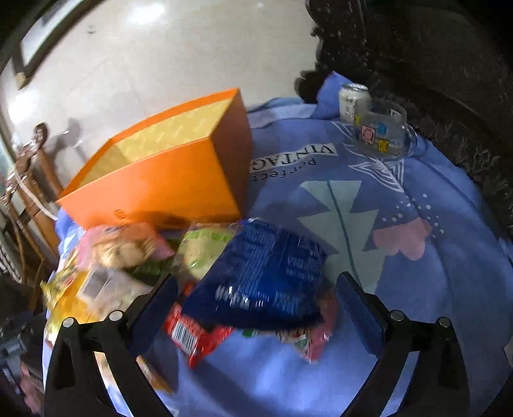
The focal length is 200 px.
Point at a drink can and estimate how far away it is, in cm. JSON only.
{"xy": [351, 99], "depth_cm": 27.6}
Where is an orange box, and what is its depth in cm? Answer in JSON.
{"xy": [160, 183], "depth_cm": 18.6}
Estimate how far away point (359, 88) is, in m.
0.274
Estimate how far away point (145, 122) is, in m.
0.330
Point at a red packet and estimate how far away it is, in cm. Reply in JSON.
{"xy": [192, 334], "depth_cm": 13.7}
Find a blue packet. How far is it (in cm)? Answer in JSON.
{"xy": [266, 273], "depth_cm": 12.6}
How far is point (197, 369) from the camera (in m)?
0.134
